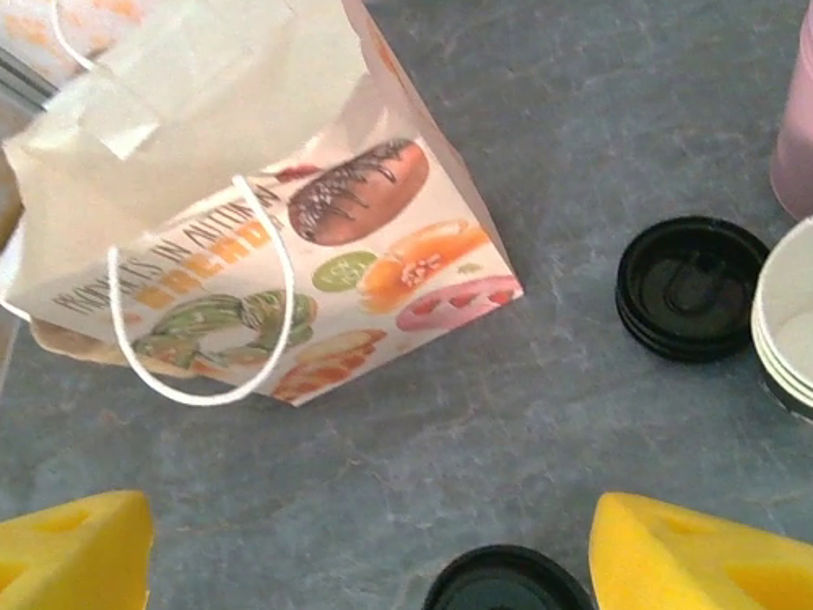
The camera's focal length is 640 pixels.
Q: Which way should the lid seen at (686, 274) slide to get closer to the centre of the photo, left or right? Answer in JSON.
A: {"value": "left"}
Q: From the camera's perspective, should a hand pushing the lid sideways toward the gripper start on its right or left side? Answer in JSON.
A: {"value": "right"}
